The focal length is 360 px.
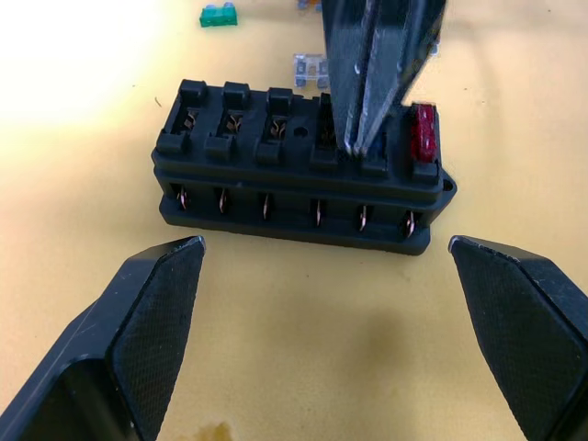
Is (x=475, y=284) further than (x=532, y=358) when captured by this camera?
Yes

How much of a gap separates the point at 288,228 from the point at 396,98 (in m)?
0.053

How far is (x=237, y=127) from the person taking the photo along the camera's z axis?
0.124 metres

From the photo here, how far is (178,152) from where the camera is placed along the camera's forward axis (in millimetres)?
113

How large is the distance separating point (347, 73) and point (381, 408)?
9.2 cm

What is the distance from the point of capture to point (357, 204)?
112 mm

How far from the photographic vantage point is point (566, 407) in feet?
0.195

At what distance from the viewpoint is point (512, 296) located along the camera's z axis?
0.074 metres

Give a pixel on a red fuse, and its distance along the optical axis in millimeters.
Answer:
(422, 135), 105 millimeters

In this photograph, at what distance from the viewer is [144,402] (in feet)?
0.214

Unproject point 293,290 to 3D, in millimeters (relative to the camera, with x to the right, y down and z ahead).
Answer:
(0, 25, 120)

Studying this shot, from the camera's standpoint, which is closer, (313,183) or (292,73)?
(313,183)

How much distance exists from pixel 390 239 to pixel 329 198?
25 mm

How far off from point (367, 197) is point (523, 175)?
2.78 inches

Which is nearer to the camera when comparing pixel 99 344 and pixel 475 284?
pixel 99 344

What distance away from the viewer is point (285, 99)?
118mm

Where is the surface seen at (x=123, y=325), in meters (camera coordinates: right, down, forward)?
(-0.029, 0.019, 0.060)

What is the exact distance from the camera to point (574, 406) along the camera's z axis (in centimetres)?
5.9
